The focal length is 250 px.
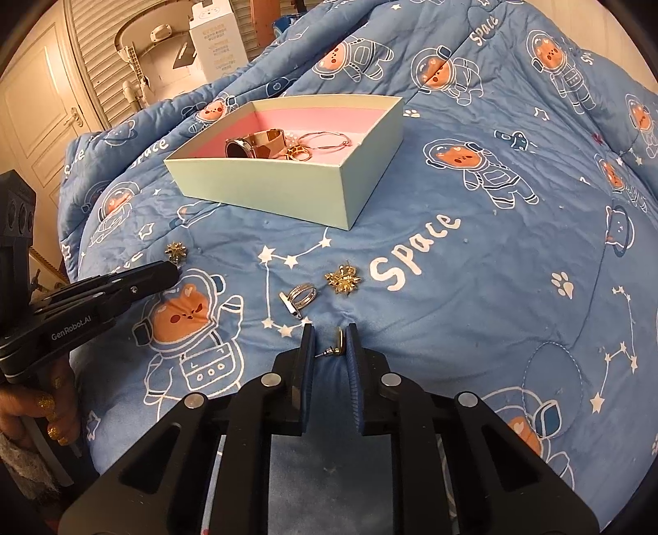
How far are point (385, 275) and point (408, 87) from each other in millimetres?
294

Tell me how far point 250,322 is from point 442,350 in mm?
101

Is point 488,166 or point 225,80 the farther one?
point 225,80

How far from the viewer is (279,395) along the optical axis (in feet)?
0.24

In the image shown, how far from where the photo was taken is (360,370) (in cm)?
8.5

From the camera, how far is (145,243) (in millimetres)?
194

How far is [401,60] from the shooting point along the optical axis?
0.25 meters

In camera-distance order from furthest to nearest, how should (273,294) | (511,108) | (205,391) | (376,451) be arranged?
(511,108), (273,294), (205,391), (376,451)

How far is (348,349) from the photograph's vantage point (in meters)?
0.11

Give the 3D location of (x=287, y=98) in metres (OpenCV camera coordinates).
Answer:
(-0.049, -0.198, 0.251)

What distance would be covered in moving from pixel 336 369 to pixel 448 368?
0.05 metres

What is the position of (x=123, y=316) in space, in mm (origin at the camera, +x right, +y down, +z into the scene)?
(-153, 38, 141)

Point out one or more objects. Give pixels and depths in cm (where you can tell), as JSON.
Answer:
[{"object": "door", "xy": [45, 110]}, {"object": "silver ring", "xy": [300, 296]}, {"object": "gold star earring", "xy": [343, 280], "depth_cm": 14.0}, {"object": "small gold stud earring", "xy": [335, 345], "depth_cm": 11.9}]

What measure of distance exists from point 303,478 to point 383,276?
0.11m

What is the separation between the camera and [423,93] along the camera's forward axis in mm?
268

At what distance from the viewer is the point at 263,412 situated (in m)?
0.06

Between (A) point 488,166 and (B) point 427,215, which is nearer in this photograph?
(B) point 427,215

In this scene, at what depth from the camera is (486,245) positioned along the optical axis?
137 millimetres
